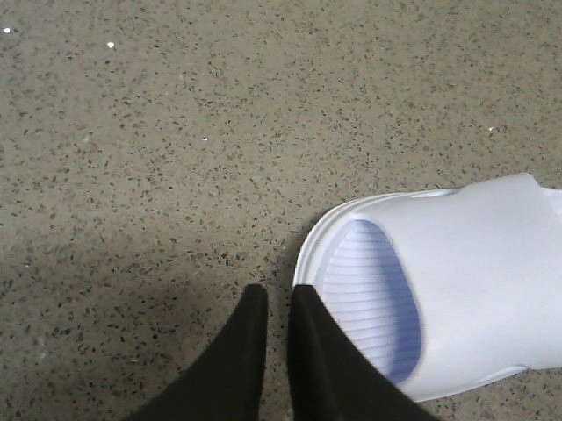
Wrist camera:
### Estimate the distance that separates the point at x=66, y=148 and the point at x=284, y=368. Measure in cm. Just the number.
15.2

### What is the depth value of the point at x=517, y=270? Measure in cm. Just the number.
18.8

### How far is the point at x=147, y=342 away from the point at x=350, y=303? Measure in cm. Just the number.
9.3

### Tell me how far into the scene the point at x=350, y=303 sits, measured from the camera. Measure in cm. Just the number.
20.2

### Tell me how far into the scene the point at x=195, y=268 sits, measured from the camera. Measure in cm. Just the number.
20.9

